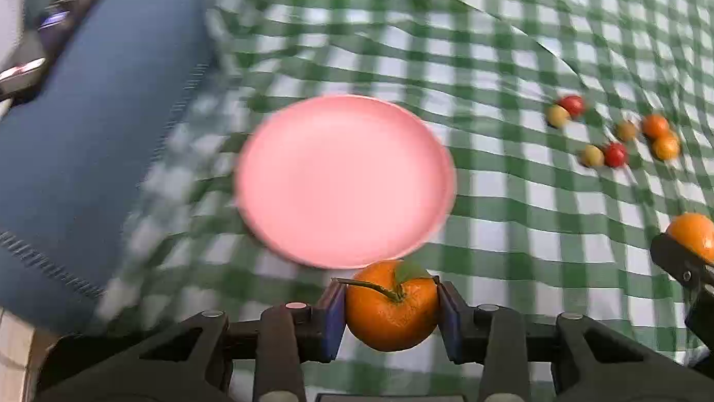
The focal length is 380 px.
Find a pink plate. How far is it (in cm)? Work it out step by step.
Pixel: (345, 180)
Endpoints: (235, 182), (456, 182)
Apparent size = 456 − 235 = 221 px
True size ≈ 20.1 cm
Distance = focal length × true size ÷ apparent size = 380 × 20.1 ÷ 221 = 34.6 cm
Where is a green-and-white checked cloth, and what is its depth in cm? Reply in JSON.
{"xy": [507, 7], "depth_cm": 52.7}
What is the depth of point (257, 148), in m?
0.35
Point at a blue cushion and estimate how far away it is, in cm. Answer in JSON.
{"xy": [95, 141], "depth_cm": 23.1}
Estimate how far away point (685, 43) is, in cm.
50.6
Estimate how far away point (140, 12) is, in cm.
28.5
